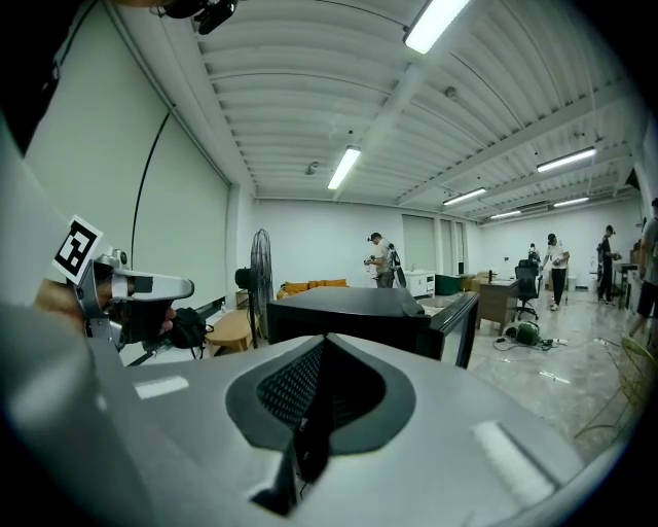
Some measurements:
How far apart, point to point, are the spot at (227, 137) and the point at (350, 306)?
about 2.44 m
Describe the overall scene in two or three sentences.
This is a wide-angle view of a large white room with a ribbed ceiling, long ceiling lights and a shiny floor. Several people are standing in the background among desks and other furniture, and a tall fan stands near the left side. A handheld device with a black-and-white square marker is visible on the left.
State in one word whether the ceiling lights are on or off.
On
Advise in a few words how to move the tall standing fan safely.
Unplug it, then hold it upright by its stand.
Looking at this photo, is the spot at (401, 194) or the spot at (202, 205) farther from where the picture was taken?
the spot at (401, 194)
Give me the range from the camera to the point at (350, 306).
about 0.38 m
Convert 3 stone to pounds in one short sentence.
3 stone is equal to 42 pounds.
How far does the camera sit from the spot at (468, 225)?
about 4.11 m
